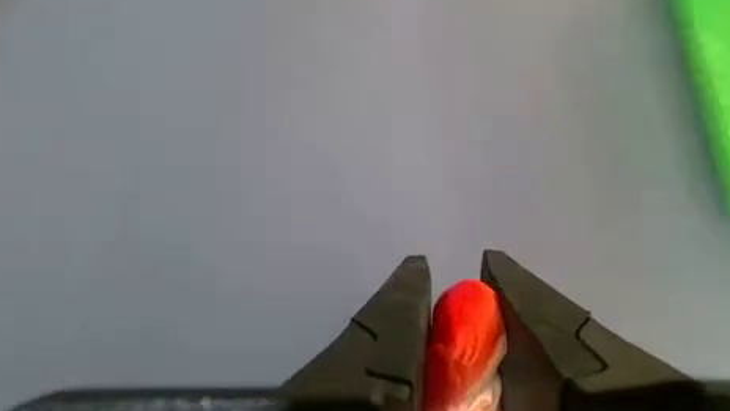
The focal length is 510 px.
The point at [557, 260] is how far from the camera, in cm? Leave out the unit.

15.9

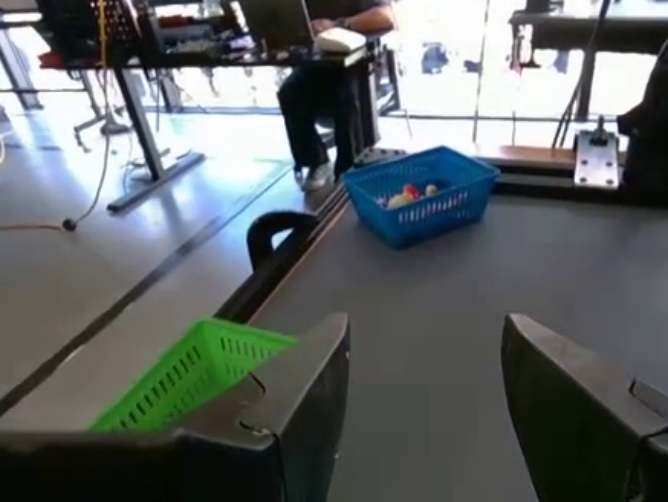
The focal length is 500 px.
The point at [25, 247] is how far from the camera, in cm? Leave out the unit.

265.5

